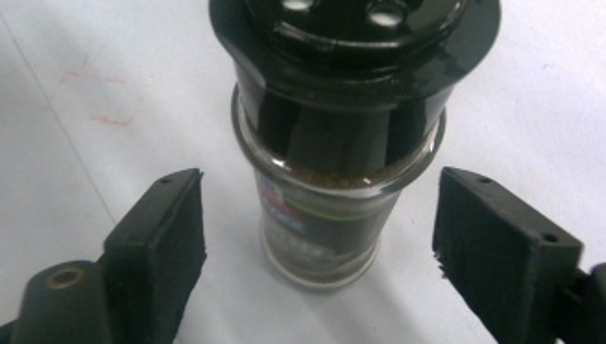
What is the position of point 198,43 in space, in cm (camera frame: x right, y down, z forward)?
(-5.2, -6.3, 19.6)

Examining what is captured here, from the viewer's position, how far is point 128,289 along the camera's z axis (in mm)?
63

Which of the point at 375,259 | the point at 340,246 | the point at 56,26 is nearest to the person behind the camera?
the point at 340,246

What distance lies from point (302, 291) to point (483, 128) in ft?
0.34

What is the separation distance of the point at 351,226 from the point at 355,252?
0.02m

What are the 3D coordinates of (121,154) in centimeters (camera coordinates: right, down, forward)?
(-7.6, -0.7, 16.4)

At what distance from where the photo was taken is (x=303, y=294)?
138 mm

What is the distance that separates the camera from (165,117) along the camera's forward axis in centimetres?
17.3

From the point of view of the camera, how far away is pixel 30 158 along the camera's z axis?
0.16 m

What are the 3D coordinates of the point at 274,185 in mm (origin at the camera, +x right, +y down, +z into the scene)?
(-6, 3, 80)

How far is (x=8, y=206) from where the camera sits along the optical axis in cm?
15.2

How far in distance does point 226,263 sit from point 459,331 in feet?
0.27

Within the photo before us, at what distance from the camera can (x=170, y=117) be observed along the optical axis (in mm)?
173

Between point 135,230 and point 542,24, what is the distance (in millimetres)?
217

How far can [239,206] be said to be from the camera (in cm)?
15.3

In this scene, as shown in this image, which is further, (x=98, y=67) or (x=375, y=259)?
(x=98, y=67)

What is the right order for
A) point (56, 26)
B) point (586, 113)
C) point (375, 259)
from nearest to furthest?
point (375, 259) → point (586, 113) → point (56, 26)

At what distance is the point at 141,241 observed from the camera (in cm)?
6.3

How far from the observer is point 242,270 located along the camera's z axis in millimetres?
141

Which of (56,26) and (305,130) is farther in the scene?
(56,26)

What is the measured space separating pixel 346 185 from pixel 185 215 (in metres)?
0.03

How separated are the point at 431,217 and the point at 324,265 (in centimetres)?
5.6

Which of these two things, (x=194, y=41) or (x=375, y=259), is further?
(x=194, y=41)
